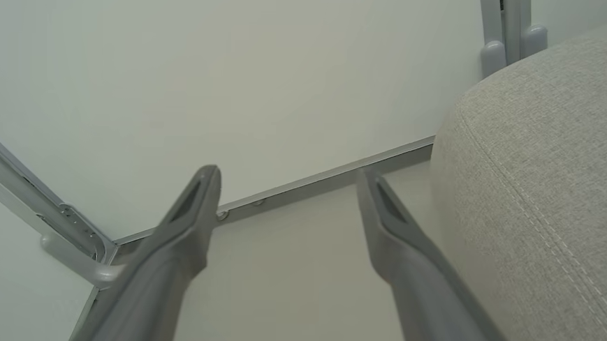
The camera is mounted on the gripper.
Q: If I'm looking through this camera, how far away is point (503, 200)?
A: Looks like 11.1 inches.
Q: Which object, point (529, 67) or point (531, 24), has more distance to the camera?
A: Point (531, 24) is the farther one.
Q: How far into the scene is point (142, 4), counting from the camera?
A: That's 20.2 inches.
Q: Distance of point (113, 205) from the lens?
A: 31.0 inches or so.
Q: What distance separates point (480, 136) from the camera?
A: About 12.8 inches.
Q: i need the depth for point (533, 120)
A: Its depth is about 11.5 inches.
